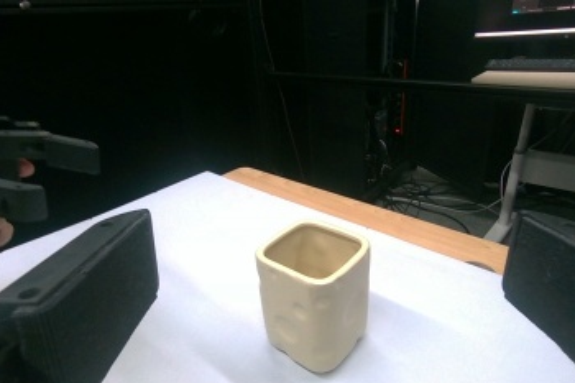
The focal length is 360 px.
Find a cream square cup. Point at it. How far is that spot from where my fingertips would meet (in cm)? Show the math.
Where the fingertips would meet: at (317, 217), depth: about 11.2 cm
Cream square cup: at (311, 262), depth: about 36.7 cm
Ahead = object depth - fingertip depth = 36.7 - 11.2 = 25.5 cm
Right of the fingertips: about 1.4 cm
Down from the fingertips: about 6.0 cm
Straight-line distance = sqrt(ahead^2 + right^2 + down^2) = sqrt(25.5^2 + 1.4^2 + 6.0^2) = 26.2 cm
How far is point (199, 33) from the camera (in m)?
1.44
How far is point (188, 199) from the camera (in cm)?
66.4
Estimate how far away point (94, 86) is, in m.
1.18
